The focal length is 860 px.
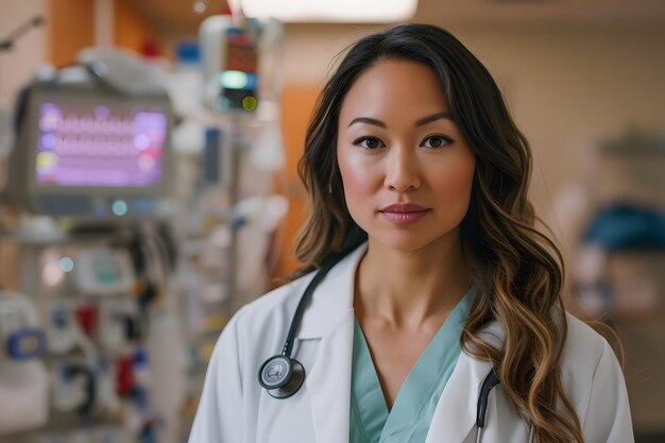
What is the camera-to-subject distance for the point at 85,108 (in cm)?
305

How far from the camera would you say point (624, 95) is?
7070 mm

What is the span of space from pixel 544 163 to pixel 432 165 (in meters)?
6.15

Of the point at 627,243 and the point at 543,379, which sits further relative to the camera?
the point at 627,243

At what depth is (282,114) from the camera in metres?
7.02

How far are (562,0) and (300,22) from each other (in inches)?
81.7

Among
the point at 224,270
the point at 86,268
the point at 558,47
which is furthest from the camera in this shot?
the point at 558,47

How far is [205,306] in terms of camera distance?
4.14 meters

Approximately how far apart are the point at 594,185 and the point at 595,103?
1.39 meters

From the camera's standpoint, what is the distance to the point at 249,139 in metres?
4.17

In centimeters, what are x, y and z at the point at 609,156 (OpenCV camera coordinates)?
(198, -46, 614)

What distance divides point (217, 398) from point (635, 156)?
17.2 ft

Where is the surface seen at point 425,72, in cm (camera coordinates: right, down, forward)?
(13, -21, 122)

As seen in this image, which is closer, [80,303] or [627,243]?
[80,303]

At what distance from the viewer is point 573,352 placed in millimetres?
1278

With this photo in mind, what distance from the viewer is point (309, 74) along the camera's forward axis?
7086mm

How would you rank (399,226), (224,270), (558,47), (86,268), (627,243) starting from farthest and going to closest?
1. (558,47)
2. (627,243)
3. (224,270)
4. (86,268)
5. (399,226)

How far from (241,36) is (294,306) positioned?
2.08 meters

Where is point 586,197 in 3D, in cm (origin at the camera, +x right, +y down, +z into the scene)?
(176, -17, 592)

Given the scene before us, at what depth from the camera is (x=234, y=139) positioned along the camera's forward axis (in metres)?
3.79

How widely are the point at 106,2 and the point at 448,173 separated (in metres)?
3.51

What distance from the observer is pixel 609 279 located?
17.8 ft

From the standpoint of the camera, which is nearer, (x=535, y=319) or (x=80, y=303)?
(x=535, y=319)
